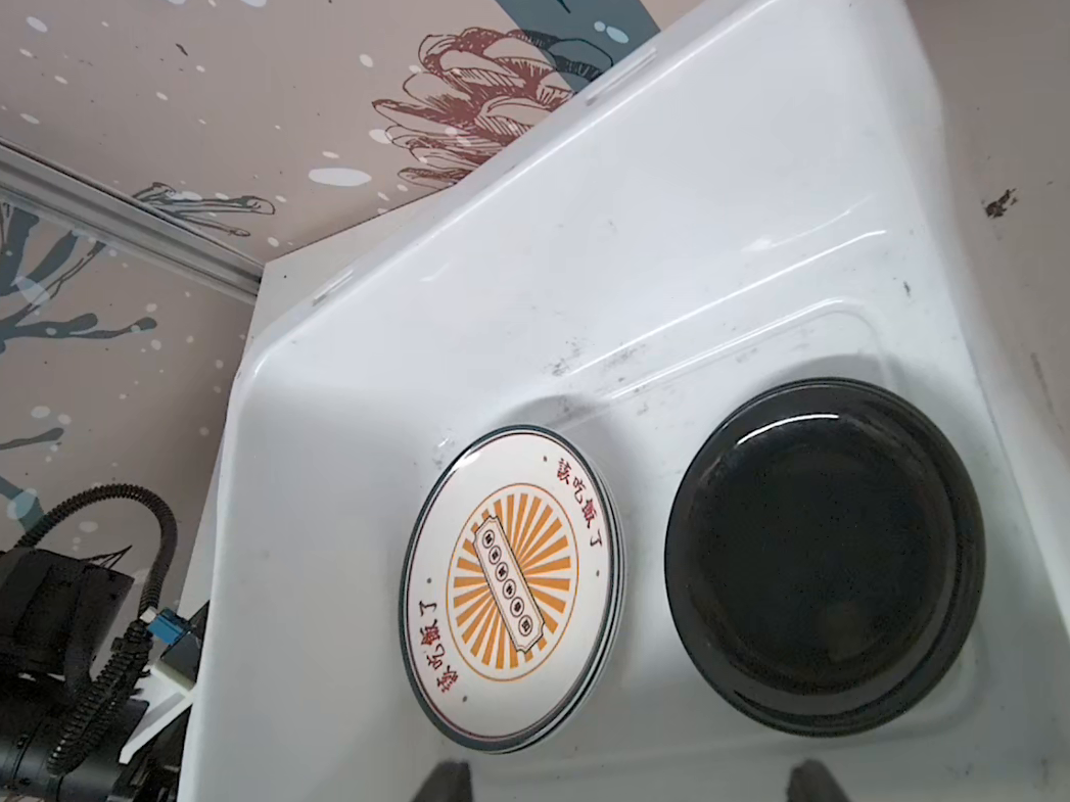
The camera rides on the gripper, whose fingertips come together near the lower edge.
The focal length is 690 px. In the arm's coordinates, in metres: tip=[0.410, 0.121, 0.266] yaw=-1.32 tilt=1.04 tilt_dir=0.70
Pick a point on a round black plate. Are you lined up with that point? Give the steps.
Round black plate: at (825, 536)
Where the gripper would land, going straight down: (987, 747)
Offset right in the picture ≈ -0.049 m
Offset up in the picture ≈ 0.085 m
Picture right, in the arm's axes = (cos(yaw), sin(yaw)) = (cos(-1.32), sin(-1.32)) = (0.248, -0.969)
Picture up, in the arm's axes = (-sin(yaw), cos(yaw)) = (0.969, 0.248)
Move = offset right × picture right + offset up × picture up = -0.049 × (0.248, -0.969) + 0.085 × (0.969, 0.248) = (0.070, 0.069) m
New position = tip + move = (0.410, 0.121) + (0.070, 0.069) = (0.480, 0.190) m
Distance to move = √(0.070² + 0.069²) = 0.098 m
Lined up (within 0.02 m)? 0.098 ≥ 0.02, so no
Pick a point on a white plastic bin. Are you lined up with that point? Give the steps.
White plastic bin: at (708, 239)
Where the gripper would land, going straight down: (987, 747)
Offset right in the picture ≈ -0.079 m
Offset up in the picture ≈ 0.233 m
Picture right, in the arm's axes = (cos(yaw), sin(yaw)) = (cos(-1.32), sin(-1.32)) = (0.248, -0.969)
Picture up, in the arm's axes = (-sin(yaw), cos(yaw)) = (0.969, 0.248)
Move = offset right × picture right + offset up × picture up = -0.079 × (0.248, -0.969) + 0.233 × (0.969, 0.248) = (0.206, 0.134) m
New position = tip + move = (0.410, 0.121) + (0.206, 0.134) = (0.616, 0.255) m
Distance to move = √(0.206² + 0.134²) = 0.246 m
Lined up (within 0.02 m)? 0.246 ≥ 0.02, so no
